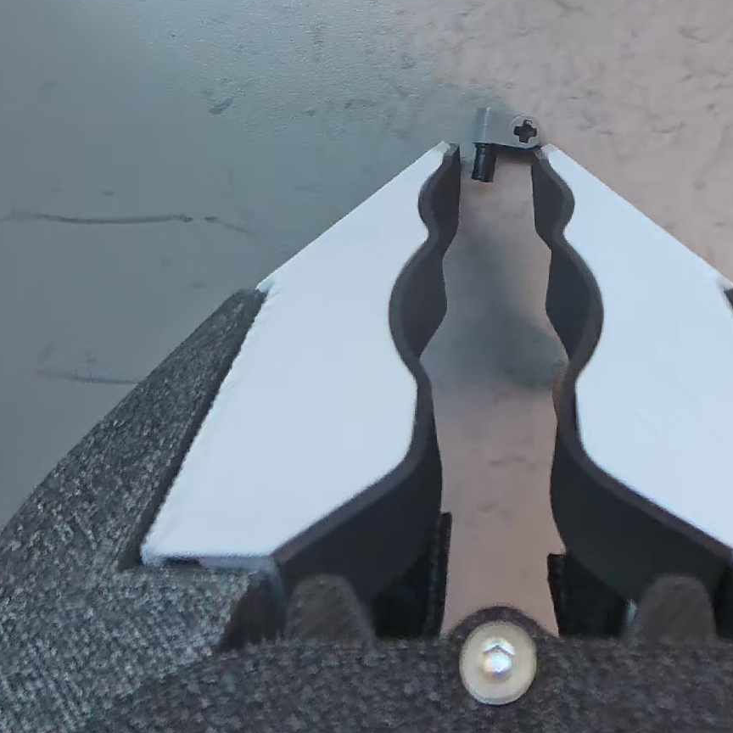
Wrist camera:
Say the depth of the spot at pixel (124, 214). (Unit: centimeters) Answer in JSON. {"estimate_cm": 17.0}
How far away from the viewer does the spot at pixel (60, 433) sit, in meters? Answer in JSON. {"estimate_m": 0.184}
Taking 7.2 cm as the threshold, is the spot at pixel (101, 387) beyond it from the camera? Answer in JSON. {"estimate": true}
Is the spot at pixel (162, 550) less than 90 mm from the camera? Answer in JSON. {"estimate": true}
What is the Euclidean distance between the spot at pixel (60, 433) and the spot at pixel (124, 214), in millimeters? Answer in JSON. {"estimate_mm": 53}
